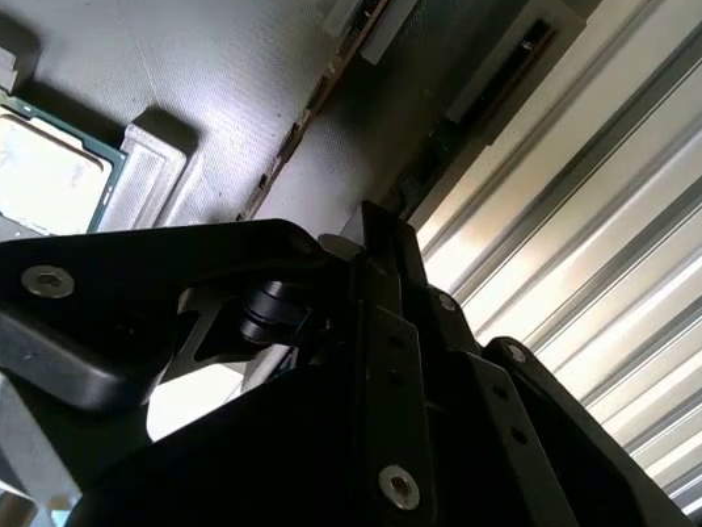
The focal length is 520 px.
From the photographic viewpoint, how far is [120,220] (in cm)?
15.4

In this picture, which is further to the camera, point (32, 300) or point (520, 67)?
point (520, 67)

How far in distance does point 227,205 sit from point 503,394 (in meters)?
0.104

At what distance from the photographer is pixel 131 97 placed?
14.3cm

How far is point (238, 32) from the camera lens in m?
0.135

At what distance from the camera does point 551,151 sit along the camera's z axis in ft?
0.528

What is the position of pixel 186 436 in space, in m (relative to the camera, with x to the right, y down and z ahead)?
(-0.021, 0.023, 0.068)

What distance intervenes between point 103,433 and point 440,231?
0.127 meters

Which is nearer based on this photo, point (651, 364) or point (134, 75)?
point (134, 75)

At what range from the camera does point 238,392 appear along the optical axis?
0.684 feet

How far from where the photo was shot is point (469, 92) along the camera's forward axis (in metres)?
0.128

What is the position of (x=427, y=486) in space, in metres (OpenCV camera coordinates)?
(0.009, 0.027, 0.064)

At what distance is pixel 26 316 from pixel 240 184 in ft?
0.308

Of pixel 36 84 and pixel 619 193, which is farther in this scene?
pixel 619 193

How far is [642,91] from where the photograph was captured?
0.152 meters

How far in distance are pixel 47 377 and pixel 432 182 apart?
108 millimetres

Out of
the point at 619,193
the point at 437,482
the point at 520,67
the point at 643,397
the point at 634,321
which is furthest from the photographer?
the point at 643,397

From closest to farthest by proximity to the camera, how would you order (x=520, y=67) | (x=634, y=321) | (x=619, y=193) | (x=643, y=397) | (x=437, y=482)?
(x=437, y=482), (x=520, y=67), (x=619, y=193), (x=634, y=321), (x=643, y=397)

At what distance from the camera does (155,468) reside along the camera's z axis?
0.201ft

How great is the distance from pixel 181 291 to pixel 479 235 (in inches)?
4.54

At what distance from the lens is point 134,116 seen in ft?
0.479

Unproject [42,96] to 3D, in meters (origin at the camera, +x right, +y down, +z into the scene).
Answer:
(-0.086, -0.046, 0.143)

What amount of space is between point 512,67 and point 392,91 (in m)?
0.033
